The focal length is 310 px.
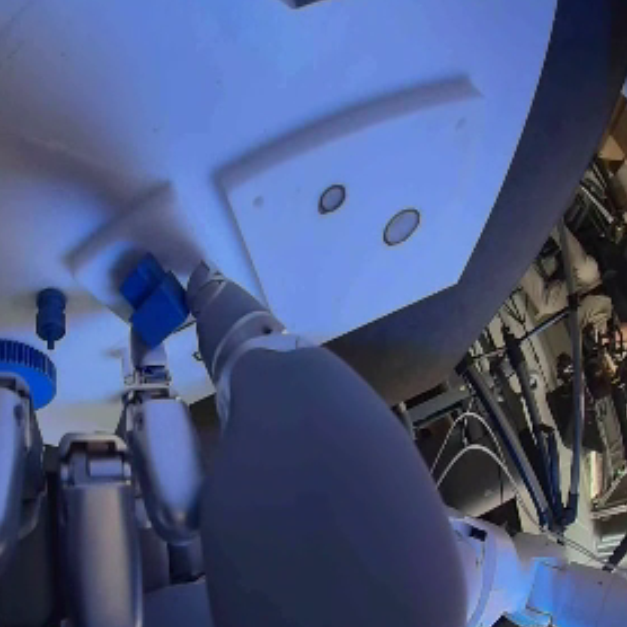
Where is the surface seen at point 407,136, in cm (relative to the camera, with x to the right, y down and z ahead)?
(4.1, -5.9, 12.3)

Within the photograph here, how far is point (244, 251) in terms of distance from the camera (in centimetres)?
14.3

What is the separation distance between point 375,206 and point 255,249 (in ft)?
0.194

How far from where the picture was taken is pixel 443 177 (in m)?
0.150

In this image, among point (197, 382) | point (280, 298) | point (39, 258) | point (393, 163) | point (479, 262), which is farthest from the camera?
point (479, 262)

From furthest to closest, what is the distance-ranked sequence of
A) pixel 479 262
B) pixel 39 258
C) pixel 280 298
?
pixel 479 262 > pixel 280 298 > pixel 39 258

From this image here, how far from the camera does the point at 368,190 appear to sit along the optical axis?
13.7 cm

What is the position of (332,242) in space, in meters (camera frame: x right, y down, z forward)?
(0.010, -0.028, 0.153)

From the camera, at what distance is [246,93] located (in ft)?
0.306

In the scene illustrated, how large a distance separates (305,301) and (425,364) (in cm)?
31.9

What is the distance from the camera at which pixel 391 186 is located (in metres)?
0.141

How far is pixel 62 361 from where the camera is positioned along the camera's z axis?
129 mm

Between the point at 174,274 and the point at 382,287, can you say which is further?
the point at 382,287

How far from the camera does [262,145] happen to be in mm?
110

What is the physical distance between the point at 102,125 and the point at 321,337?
0.179 m

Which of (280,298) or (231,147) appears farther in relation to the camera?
(280,298)

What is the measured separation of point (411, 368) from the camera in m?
0.435

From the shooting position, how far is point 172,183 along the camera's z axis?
0.102m

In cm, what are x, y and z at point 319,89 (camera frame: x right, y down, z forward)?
(0.6, -6.4, 10.3)

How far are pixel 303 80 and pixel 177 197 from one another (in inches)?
2.18

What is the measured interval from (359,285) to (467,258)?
0.108 m

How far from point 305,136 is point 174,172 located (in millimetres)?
49
